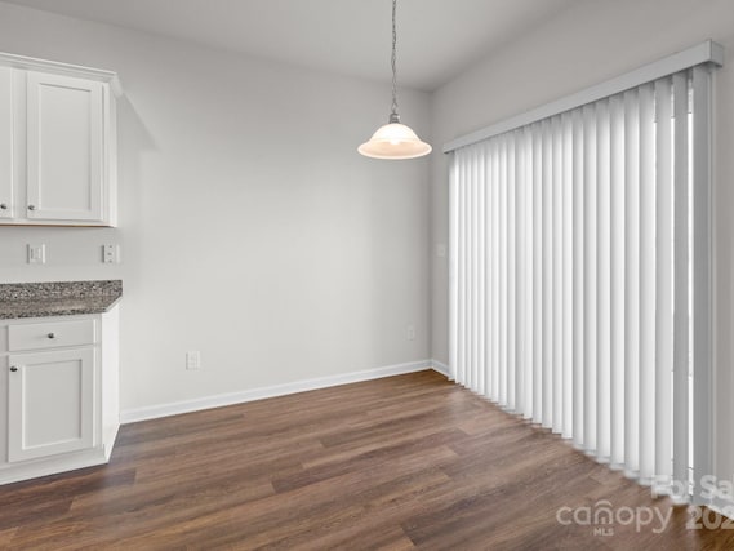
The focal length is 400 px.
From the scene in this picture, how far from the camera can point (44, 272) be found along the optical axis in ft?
8.65

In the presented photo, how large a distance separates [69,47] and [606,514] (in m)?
4.19

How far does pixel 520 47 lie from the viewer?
2.91m

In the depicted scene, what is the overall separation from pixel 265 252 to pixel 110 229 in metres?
1.09

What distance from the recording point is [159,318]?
2.99m

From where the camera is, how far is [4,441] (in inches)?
83.3

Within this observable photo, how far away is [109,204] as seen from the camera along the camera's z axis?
8.53ft

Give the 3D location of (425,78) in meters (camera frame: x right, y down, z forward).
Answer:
(0.53, -1.81, 3.64)

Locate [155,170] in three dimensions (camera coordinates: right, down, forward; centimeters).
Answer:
(-155, -77, 294)

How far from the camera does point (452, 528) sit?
5.82 ft

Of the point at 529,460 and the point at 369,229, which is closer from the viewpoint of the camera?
the point at 529,460

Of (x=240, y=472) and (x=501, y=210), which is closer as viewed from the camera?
(x=240, y=472)

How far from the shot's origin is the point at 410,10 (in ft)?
8.68

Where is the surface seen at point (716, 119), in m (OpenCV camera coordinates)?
(1.63, -0.73, 1.84)

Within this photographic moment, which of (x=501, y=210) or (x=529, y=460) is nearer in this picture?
(x=529, y=460)

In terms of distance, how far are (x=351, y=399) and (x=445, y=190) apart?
82.8 inches

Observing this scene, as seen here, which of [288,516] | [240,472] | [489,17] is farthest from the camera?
[489,17]

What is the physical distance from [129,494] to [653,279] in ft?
9.65

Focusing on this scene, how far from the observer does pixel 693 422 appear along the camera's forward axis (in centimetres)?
190

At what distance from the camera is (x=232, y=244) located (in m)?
3.21

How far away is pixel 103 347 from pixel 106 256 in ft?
2.46

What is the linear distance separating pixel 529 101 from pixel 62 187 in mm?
3136

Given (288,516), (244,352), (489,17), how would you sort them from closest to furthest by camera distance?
(288,516), (489,17), (244,352)
